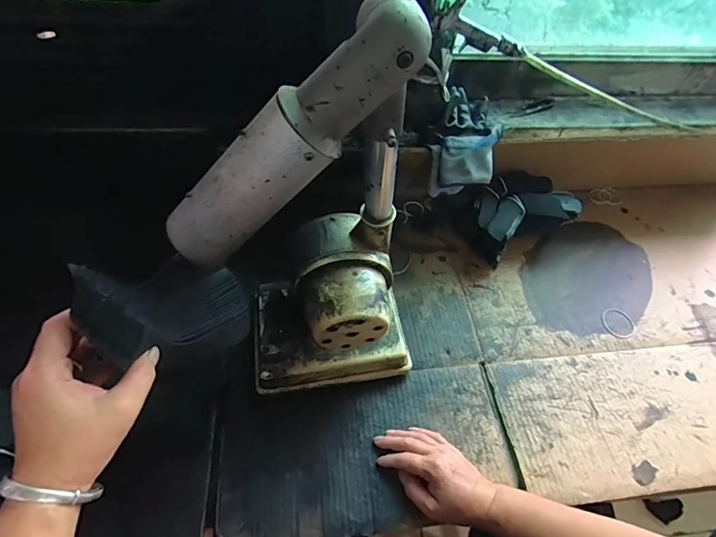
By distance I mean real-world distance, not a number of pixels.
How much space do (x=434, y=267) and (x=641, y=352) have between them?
0.354 m

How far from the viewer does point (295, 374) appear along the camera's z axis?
0.537 m

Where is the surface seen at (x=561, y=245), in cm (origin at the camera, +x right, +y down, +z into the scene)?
(38.0, -4.3, 74.0)

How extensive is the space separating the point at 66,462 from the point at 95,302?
103 mm

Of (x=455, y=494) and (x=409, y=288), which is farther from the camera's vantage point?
(x=409, y=288)

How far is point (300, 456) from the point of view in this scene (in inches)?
20.59

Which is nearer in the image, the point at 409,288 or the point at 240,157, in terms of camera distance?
the point at 240,157

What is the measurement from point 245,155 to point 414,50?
0.466ft

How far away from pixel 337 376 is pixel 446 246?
0.324 m

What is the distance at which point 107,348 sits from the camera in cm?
28.9

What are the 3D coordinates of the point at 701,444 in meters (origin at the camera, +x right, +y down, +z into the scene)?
(0.473, 0.243, 0.542)

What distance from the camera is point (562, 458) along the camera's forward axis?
52.6 centimetres

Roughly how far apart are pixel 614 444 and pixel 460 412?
0.210 m

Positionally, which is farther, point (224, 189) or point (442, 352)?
point (442, 352)

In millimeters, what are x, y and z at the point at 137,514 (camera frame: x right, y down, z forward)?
(-262, 292, 485)

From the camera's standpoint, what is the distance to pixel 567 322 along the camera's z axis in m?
0.657

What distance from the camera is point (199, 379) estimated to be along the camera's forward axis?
0.557 m

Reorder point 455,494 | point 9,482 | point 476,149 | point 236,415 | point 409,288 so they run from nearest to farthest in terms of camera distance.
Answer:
point 9,482 → point 455,494 → point 236,415 → point 476,149 → point 409,288

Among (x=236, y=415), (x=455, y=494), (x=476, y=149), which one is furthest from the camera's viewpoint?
(x=476, y=149)

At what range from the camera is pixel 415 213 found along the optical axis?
0.802 metres

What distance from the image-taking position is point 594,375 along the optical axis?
602mm

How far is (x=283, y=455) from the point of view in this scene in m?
0.521

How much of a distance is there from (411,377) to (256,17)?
0.537m
